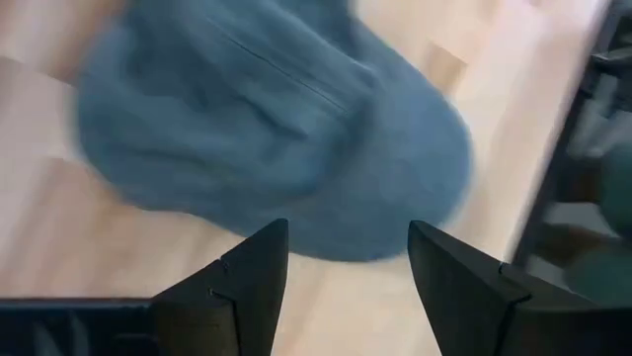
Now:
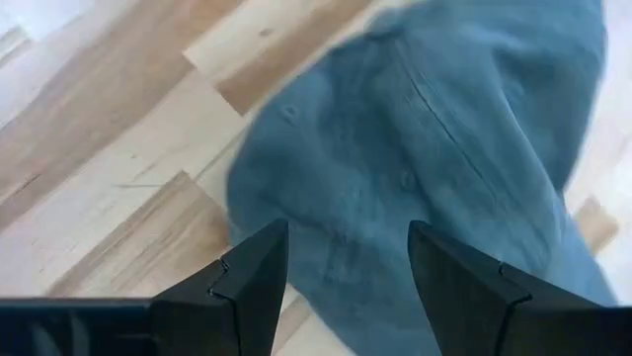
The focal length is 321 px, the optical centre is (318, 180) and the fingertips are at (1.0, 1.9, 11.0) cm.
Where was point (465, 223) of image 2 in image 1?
[285, 112]
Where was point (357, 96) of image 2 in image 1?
[160, 29]
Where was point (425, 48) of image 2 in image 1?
out of view
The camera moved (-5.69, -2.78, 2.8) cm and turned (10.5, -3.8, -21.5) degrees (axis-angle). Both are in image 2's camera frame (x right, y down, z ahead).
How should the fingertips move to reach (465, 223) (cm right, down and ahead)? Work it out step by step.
In image 1: (285, 112)
Lens distortion: small
With the camera's turn undone = (285, 112) rotated by (-10.5, 3.8, 21.5) degrees = (322, 167)
Parallax in x = 322 − 465 = -143 px
Pixels from centre = 322 − 318 = 4 px
Depth = (focal length × move right − pixels from centre × move ahead) ÷ parallax = (321 × (-5.69) − 4 × 2.8) ÷ (-143) = (-1826.49 − 11.2) ÷ (-143) = -1837.69 ÷ (-143) = 12.9 cm
Right of the camera = (x − centre x) × depth ÷ focal length = (465 − 318) × 12.9 ÷ 321 = 5.9 cm
Down from the camera = (y − centre y) × depth ÷ focal length = (223 − 180) × 12.9 ÷ 321 = 1.7 cm
From the fingertips = (right, down, depth) − fingertips = (5.9, 1.7, 12.9) − (1.0, 1.9, 11.0) = (4.9, -0.2, 1.9) cm
Between the fingers? no
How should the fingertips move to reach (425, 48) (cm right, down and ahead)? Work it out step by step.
In image 1: out of view, so can't triangulate
Estimated depth ≈ 12.2 cm
Right of the camera = (x − centre x) × depth ÷ focal length = (425 − 318) × 12.2 ÷ 321 = 4.1 cm
Down from the camera = (y − centre y) × depth ÷ focal length = (48 − 180) × 12.2 ÷ 321 = -5.0 cm
From the fingertips = (right, down, depth) − fingertips = (4.1, -5.0, 12.2) − (1.0, 1.9, 11.0) = (3.1, -6.9, 1.2) cm
Between the fingers? no
